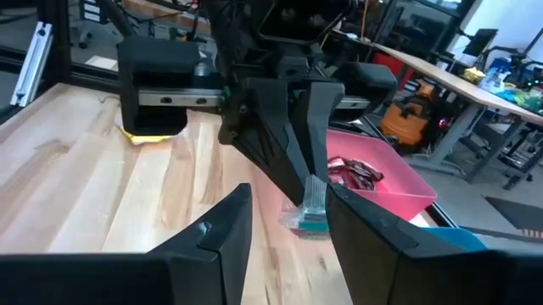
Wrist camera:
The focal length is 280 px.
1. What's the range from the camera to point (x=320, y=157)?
16.2 cm.
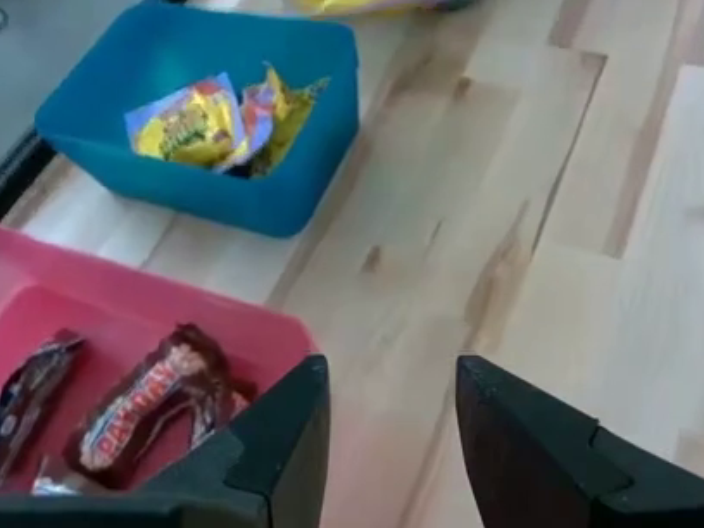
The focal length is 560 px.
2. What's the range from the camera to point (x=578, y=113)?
35.5 cm.
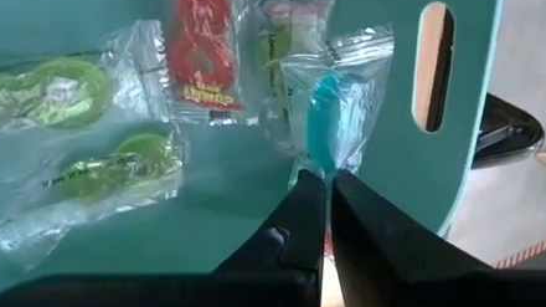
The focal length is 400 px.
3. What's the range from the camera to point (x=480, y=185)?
194.6 cm.
